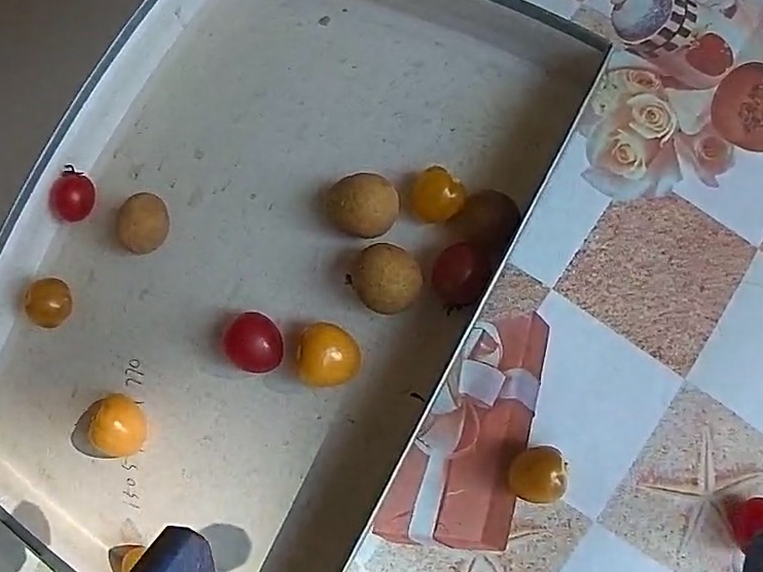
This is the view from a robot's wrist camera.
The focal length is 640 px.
Question: In a left-right flipped copy of this picture, which side would the red tomato at pixel [254, 344] be on relative to the brown fruit at pixel [386, 275], right or left?
Answer: right

Question: In the camera's view, which way would the brown fruit at pixel [386, 275] need to slide to line up with the red tomato at pixel [254, 344]: left or right?
Answer: left

